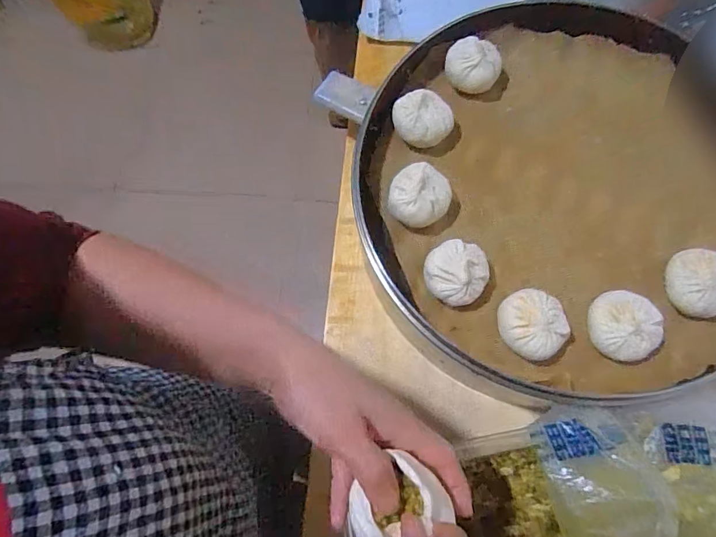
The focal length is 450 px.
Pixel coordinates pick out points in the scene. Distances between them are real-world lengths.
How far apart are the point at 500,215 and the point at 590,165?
0.120m

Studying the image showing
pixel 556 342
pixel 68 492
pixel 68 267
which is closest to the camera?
pixel 68 492

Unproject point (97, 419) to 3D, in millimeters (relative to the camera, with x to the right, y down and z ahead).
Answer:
(-130, 76, 241)

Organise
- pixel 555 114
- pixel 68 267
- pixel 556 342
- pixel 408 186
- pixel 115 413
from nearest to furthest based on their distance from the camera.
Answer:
1. pixel 115 413
2. pixel 68 267
3. pixel 556 342
4. pixel 408 186
5. pixel 555 114

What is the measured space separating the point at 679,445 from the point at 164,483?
0.363 meters

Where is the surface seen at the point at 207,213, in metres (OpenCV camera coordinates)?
(-0.465, -0.175, 1.461)

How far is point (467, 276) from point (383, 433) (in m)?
0.177

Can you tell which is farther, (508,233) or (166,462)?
(508,233)

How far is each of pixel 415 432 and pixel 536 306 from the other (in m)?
0.180

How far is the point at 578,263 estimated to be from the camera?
425 mm

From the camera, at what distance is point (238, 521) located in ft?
1.073

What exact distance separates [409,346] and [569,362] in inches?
6.39

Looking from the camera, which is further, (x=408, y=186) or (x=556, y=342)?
(x=408, y=186)

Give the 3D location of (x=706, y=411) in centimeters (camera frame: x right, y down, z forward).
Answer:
(28.4, 11.6, 33.6)

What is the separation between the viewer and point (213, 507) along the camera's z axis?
291mm

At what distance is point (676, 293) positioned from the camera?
0.385 meters

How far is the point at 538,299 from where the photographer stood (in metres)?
0.387

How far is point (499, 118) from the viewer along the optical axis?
0.484 m

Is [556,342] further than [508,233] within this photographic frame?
No

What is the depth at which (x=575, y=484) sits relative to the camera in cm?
31.5

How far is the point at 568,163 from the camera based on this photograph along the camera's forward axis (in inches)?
18.31

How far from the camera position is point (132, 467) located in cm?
23.7

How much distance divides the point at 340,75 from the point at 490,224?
248 mm
